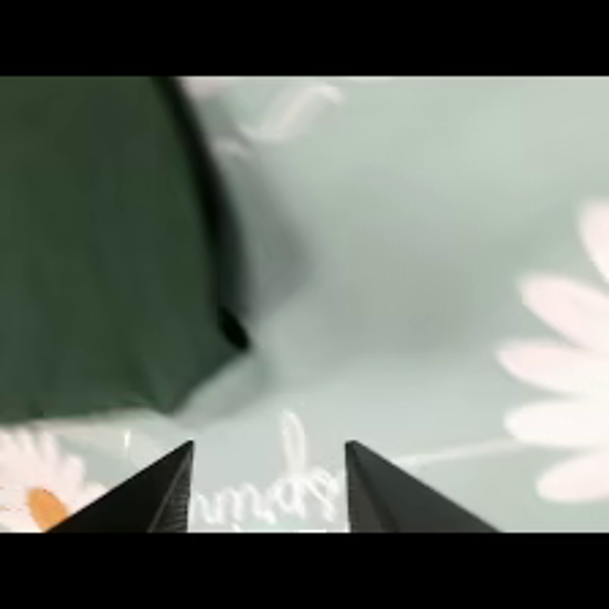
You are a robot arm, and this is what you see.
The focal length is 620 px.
### Any idea how far the surface at column 425, row 213 is from the surface at column 248, row 172? [cm]
The real-world distance between the surface at column 425, row 213 and the surface at column 248, row 172 is approximately 6 centimeters.

### how far is the surface at column 428, row 477 from the surface at column 324, row 330 in real life
[cm]
The real-world distance between the surface at column 324, row 330 and the surface at column 428, row 477 is approximately 6 centimeters.

### depth of the surface at column 240, row 493
[cm]
The picture puts the surface at column 240, row 493 at a depth of 27 centimeters.

